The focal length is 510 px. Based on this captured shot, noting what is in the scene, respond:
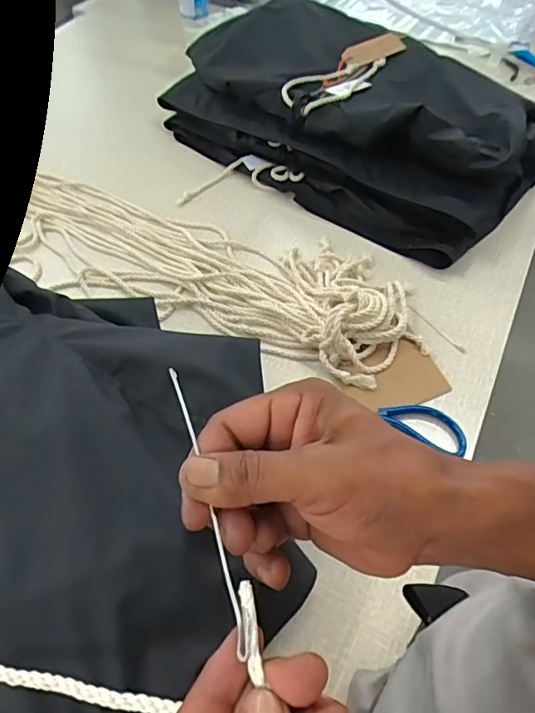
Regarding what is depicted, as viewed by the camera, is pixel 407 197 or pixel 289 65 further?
pixel 289 65

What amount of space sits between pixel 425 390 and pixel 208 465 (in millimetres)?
438

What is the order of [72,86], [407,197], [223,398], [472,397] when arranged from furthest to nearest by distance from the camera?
[72,86] → [407,197] → [472,397] → [223,398]

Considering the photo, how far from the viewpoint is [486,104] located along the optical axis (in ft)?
2.393

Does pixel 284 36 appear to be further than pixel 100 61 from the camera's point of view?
No

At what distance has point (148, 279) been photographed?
0.722 m

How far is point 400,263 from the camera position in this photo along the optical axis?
0.730m

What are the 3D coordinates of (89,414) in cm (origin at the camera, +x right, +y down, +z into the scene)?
(-12.9, 4.2, 37.6)

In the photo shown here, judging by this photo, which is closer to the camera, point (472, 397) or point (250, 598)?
point (250, 598)

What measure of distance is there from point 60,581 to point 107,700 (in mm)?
78

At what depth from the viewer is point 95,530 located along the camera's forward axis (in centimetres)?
33.8

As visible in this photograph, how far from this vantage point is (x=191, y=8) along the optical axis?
1066 millimetres

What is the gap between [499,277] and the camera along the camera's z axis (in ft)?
2.328

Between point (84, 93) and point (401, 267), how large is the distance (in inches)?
34.95

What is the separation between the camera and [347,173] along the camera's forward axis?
2.428ft

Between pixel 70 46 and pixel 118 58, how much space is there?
0.133 m

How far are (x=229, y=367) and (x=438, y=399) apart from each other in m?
0.298

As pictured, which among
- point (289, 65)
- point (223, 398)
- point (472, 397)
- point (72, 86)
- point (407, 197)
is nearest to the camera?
point (223, 398)

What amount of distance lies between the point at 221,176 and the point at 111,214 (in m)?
0.195

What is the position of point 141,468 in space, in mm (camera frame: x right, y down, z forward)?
(-88, 78, 363)

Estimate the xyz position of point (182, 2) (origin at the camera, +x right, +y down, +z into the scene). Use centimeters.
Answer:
(-18.7, -77.7, 110.1)

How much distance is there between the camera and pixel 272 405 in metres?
0.234

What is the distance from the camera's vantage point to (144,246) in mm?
757
